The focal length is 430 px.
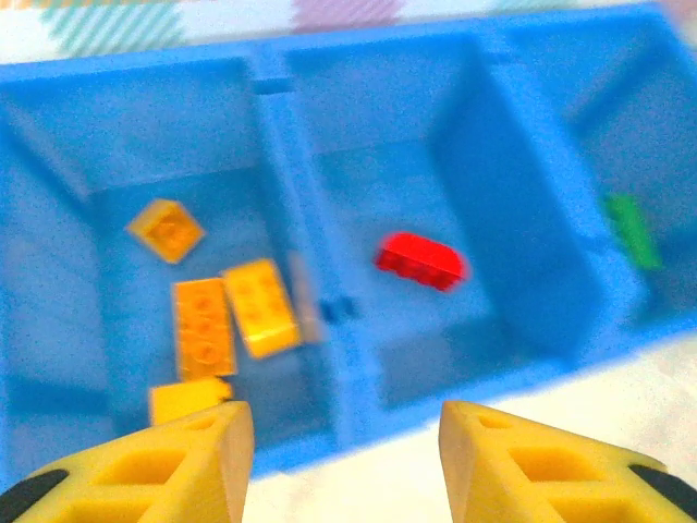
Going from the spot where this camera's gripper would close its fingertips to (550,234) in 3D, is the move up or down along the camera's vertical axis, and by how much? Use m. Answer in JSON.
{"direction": "up", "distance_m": 0.052}

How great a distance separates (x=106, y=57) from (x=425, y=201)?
243 mm

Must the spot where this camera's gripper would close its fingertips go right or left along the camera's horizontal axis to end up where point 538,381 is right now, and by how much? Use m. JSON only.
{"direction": "right", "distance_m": 0.120}

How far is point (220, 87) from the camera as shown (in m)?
0.259

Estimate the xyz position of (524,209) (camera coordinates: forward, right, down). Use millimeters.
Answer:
(277, 118, -35)

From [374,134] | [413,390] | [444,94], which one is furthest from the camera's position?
[374,134]

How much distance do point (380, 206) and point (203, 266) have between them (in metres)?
0.146

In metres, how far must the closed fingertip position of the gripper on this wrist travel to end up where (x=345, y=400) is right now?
0.112

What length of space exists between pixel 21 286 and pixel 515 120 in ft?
0.942

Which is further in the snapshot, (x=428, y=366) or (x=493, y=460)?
(x=428, y=366)

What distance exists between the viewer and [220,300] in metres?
0.273

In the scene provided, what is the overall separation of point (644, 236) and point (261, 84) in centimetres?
31.0

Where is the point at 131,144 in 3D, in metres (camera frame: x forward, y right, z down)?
(0.281, -0.140, -0.078)

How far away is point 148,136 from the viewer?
0.916 feet

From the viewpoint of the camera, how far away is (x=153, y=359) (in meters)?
0.285

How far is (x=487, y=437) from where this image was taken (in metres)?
0.071

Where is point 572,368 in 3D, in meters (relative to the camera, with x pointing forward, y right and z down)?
(0.262, 0.142, 0.065)

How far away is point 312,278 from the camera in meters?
0.206

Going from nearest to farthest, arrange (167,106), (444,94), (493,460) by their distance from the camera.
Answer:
(493,460) < (167,106) < (444,94)

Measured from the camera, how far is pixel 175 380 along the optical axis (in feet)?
0.925

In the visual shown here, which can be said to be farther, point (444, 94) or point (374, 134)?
point (374, 134)

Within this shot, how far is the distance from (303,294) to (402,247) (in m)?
0.099

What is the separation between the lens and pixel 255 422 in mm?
279

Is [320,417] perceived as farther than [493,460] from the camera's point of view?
Yes

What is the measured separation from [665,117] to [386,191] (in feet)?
0.726

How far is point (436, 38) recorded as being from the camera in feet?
0.907

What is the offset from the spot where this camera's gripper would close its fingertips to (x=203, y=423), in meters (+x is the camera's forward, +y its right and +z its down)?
(-0.013, -0.027, -0.005)
